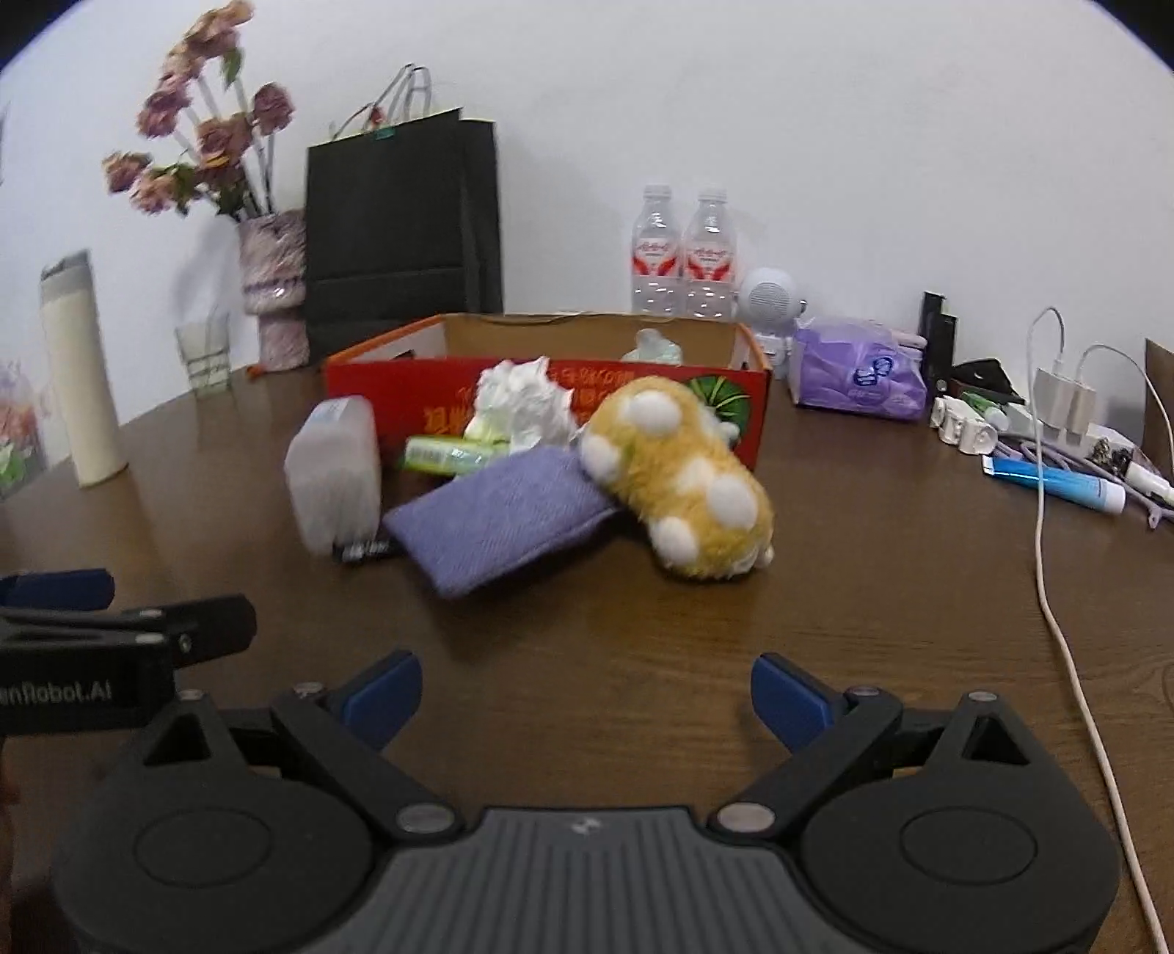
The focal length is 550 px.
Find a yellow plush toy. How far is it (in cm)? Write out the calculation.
Location: (678, 475)
Edges: (639, 521), (731, 445)
Size in pixels = sqrt((731 - 639)^2 + (521 - 445)^2) = 119 px
Actual size: about 5.5 cm
Distance from the camera = focal length * actual size / size in pixels = 550 * 5.5 / 119 = 25.4 cm
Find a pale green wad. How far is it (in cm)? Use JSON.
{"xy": [655, 346], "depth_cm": 44.2}
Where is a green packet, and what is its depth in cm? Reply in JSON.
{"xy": [445, 456], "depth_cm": 31.6}
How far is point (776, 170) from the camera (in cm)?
54.8
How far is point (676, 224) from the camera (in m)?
0.58
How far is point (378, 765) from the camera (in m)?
0.07
